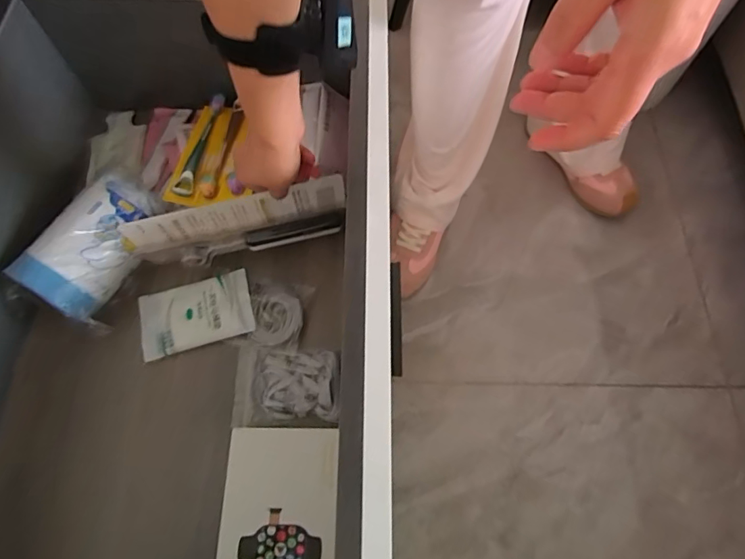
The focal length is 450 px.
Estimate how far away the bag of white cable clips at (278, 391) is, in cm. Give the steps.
Edge pixels: (235, 386), (339, 386)
Actual size ≈ 10.9 cm
Size in pixels = 339 − 235 = 104 px
Distance = focal length × actual size / size in pixels = 450 × 10.9 / 104 = 47.2 cm
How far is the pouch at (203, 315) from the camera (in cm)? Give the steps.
Edge pixels: (141, 330), (251, 299)
Actual size ≈ 12.8 cm
Size in pixels = √((251 − 141)² + (330 − 299)²) = 114 px
Distance = focal length × actual size / size in pixels = 450 × 12.8 / 114 = 50.5 cm
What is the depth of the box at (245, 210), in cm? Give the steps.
Edge pixels: (125, 241), (344, 191)
Actual size ≈ 24.6 cm
Size in pixels = √((344 − 125)² + (241 − 191)²) = 225 px
Distance = focal length × actual size / size in pixels = 450 × 24.6 / 225 = 49.2 cm
